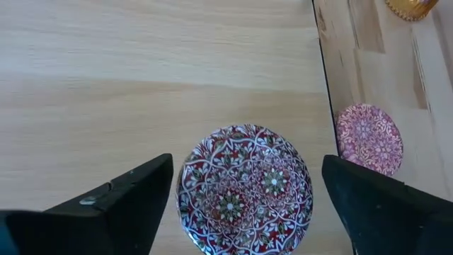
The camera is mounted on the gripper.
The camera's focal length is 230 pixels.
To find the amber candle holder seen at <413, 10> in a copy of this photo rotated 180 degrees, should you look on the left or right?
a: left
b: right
a

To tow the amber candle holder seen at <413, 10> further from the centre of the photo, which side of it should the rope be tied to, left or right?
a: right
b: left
a

